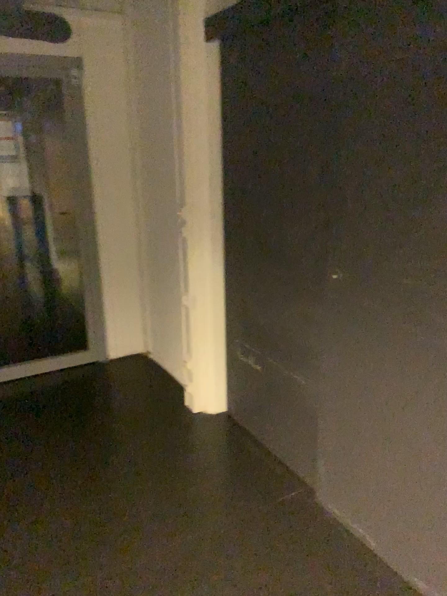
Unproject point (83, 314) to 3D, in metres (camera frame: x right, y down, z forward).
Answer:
(-1.02, 0.17, 3.66)

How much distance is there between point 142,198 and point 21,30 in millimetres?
1202

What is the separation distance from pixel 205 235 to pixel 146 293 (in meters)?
1.09

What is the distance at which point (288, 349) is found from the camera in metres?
2.27

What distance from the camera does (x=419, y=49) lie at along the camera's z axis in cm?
141

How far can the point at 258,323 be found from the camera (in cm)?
248

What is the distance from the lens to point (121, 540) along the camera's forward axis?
2.01 metres

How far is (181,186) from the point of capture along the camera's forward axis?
2.68 m

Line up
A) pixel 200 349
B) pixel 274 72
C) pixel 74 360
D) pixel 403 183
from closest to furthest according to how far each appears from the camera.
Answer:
pixel 403 183 → pixel 274 72 → pixel 200 349 → pixel 74 360

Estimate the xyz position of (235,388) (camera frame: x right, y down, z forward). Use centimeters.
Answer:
(7, 55, 284)

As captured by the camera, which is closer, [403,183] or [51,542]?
[403,183]

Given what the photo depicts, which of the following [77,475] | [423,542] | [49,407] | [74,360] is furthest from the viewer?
[74,360]

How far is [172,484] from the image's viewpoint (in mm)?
2334

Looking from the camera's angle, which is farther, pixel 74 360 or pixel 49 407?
pixel 74 360

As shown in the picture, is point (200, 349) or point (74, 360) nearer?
point (200, 349)

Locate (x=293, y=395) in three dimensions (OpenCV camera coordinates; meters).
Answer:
(0.33, 0.48, 2.29)

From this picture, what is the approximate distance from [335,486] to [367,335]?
28.0 inches

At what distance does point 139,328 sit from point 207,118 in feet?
5.98

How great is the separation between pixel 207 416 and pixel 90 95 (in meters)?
2.20

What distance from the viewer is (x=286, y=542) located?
78.1 inches

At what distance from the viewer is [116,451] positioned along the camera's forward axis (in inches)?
102

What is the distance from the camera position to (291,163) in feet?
6.72

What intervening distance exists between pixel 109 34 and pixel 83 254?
4.77 ft
